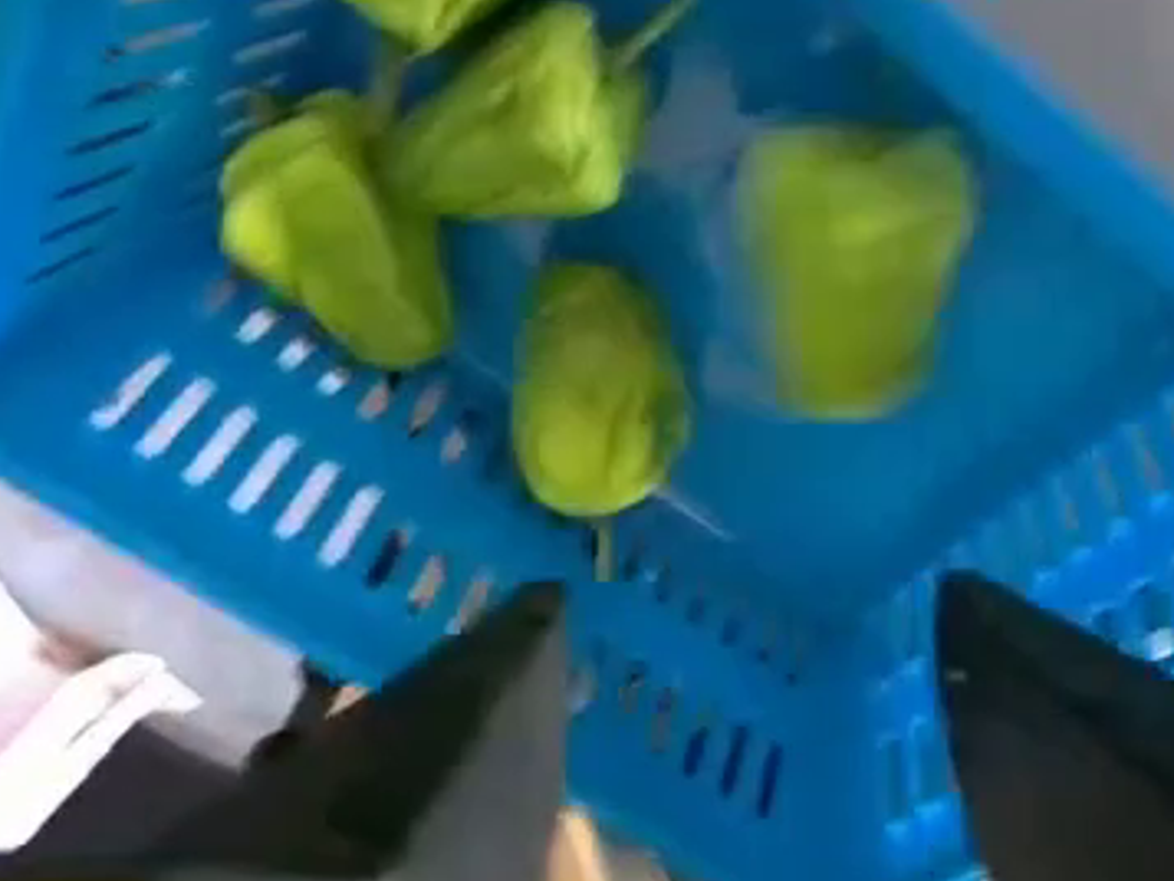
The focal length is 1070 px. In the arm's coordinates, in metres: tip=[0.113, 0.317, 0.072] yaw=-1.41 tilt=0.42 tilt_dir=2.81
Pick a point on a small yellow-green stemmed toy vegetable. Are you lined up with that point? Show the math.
Small yellow-green stemmed toy vegetable: at (856, 202)
Where the gripper would land: (828, 331)
Error right in the picture ≈ 0.001 m
Error up in the picture ≈ 0.019 m
Picture right, in the arm's axes = (cos(yaw), sin(yaw)) = (cos(-1.41), sin(-1.41)) = (0.160, -0.987)
Picture up, in the arm's axes = (-sin(yaw), cos(yaw)) = (0.987, 0.160)
Move = error right · picture right + error up · picture up = 0.001 · (0.160, -0.987) + 0.019 · (0.987, 0.160) = (0.019, 0.002) m
Target = tip + move = (0.113, 0.317) + (0.019, 0.002) = (0.132, 0.319) m
Distance to move = √(0.019² + 0.002²) = 0.019 m
Lined up (within 0.02 m)? 0.019 < 0.02, so yes
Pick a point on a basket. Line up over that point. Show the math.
Basket: at (1149, 458)
Where the gripper would land: (828, 331)
Error right in the picture ≈ 0.049 m
Error up in the picture ≈ -0.021 m
Picture right, in the arm's axes = (cos(yaw), sin(yaw)) = (cos(-1.41), sin(-1.41)) = (0.160, -0.987)
Picture up, in the arm's axes = (-sin(yaw), cos(yaw)) = (0.987, 0.160)
Move = error right · picture right + error up · picture up = 0.049 · (0.160, -0.987) + (-0.021) · (0.987, 0.160) = (-0.013, -0.052) m
Target = tip + move = (0.113, 0.317) + (-0.013, -0.052) = (0.100, 0.265) m
Distance to move = √((-0.013)² + (-0.052)²) = 0.054 m
Already lined up (within 0.02 m)? 0.054 ≥ 0.02, so no
